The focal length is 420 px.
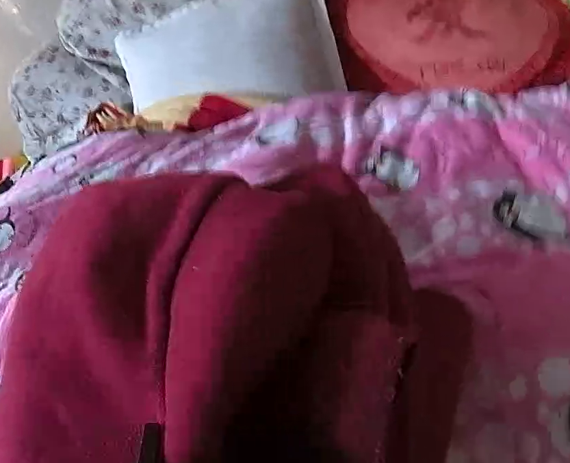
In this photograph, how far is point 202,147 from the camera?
40.2 cm

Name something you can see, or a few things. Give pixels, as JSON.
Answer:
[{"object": "red garment", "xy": [189, 293]}]

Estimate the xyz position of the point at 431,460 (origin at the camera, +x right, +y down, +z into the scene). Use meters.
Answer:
(0.058, 0.078, 0.131)

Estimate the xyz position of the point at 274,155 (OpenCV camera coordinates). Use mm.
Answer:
(-6, -57, 316)

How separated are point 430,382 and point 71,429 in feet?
0.445

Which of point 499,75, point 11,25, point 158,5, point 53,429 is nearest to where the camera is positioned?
point 53,429

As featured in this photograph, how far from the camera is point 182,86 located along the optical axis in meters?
0.652

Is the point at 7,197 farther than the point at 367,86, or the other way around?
the point at 367,86

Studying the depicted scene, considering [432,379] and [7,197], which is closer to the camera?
[432,379]

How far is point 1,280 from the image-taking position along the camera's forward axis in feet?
1.064

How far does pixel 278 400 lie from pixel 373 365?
0.029 m

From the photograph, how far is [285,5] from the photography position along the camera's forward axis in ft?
2.007

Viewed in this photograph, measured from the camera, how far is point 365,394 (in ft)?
0.360

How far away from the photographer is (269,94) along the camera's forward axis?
23.78 inches

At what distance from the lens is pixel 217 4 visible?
653 millimetres

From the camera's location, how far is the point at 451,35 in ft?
1.730

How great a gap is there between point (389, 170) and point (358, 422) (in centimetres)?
21.4

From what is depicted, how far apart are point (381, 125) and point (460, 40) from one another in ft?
1.047
